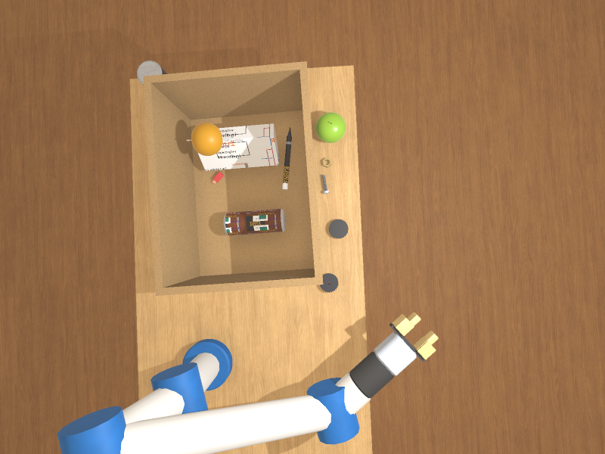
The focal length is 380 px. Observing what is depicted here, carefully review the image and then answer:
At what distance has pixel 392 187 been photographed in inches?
63.33

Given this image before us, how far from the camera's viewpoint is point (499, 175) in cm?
159.1

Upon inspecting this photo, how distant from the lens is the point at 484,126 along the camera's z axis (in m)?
1.60

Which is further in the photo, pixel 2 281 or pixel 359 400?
pixel 2 281

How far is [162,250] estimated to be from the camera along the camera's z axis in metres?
0.69

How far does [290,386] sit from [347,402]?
207mm

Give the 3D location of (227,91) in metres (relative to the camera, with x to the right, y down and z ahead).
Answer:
(-0.150, -0.270, 0.766)

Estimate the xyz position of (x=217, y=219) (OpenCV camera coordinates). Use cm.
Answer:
(-20.1, -1.9, 90.5)

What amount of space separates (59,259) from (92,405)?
0.64m

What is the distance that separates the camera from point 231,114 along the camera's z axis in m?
0.90

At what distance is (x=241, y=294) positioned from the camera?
2.953 ft

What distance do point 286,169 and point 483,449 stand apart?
1456 mm

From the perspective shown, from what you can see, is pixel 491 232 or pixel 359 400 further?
pixel 491 232

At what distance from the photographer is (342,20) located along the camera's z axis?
5.383 ft

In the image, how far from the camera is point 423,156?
160.7 centimetres

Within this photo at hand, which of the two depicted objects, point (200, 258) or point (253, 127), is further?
point (200, 258)

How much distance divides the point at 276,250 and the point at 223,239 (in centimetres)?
12.8

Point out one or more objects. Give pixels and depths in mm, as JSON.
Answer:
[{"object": "marker", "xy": [286, 160], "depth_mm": 891}, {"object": "cap", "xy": [338, 228], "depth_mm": 883}, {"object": "box", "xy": [244, 148], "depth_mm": 836}, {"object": "can", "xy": [254, 222], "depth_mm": 848}]
